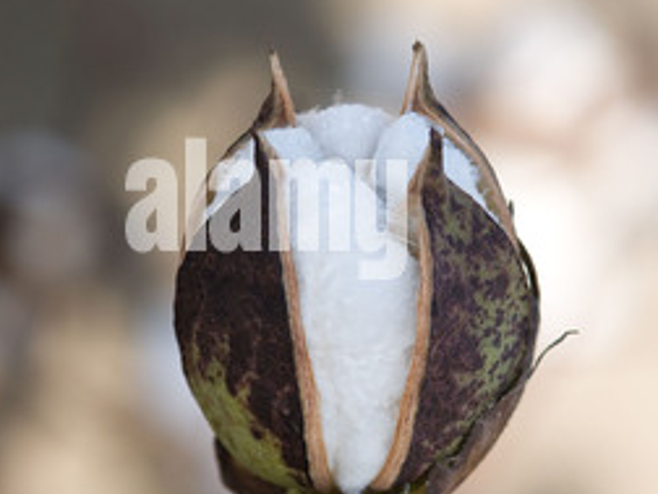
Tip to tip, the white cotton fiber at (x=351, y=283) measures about 4 cm.
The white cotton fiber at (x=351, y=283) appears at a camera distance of 23 cm.
